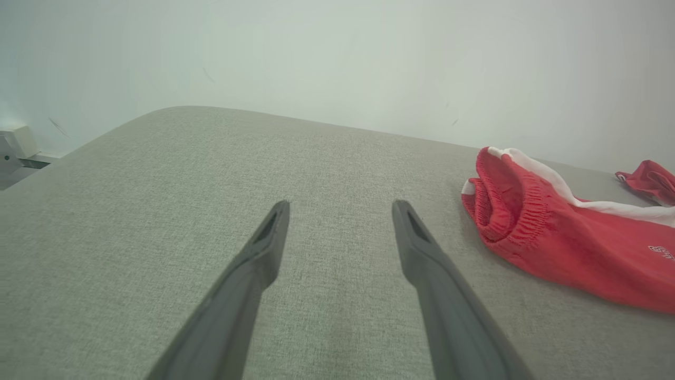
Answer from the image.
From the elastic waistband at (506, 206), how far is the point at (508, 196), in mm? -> 11 millimetres
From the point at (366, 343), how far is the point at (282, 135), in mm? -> 300 millimetres
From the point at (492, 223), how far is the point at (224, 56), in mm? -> 623 millimetres
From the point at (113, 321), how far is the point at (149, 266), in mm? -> 41 millimetres
